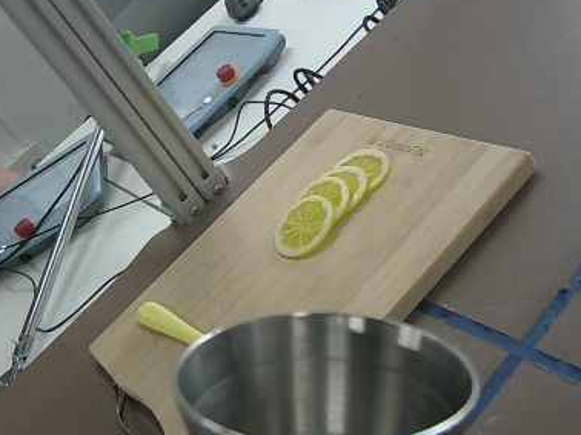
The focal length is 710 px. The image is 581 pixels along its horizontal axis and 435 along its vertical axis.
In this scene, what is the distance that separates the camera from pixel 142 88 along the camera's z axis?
2.147 ft

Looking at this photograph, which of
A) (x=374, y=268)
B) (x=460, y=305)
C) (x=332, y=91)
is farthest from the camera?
(x=332, y=91)

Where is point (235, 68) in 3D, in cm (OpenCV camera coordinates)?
(-8.6, -23.4, 112.5)

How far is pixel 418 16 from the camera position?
2.653 feet

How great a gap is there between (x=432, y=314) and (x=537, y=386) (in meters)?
0.093

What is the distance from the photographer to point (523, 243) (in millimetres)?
502

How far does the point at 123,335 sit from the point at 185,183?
169 millimetres

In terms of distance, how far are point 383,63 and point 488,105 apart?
17.1 cm

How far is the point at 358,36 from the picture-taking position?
3.540ft

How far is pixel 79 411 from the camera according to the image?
599 millimetres

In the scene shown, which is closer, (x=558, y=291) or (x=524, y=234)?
(x=558, y=291)

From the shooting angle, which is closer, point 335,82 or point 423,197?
point 423,197

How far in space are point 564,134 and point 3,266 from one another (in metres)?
0.825

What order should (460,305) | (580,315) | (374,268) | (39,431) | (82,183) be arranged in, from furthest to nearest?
(82,183), (39,431), (374,268), (460,305), (580,315)

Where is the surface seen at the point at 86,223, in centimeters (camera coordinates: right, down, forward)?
(-30.4, 0.9, 105.8)

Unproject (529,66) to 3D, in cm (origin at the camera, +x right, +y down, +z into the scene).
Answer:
(21.1, -13.3, 64.3)

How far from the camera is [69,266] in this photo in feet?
3.246

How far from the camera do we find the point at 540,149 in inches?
22.11

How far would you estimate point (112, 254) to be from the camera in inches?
37.70

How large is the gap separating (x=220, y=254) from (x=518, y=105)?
286mm

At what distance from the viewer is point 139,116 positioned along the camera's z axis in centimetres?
66.0

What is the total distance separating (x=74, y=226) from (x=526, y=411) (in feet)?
2.588

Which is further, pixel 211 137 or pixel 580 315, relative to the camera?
pixel 211 137
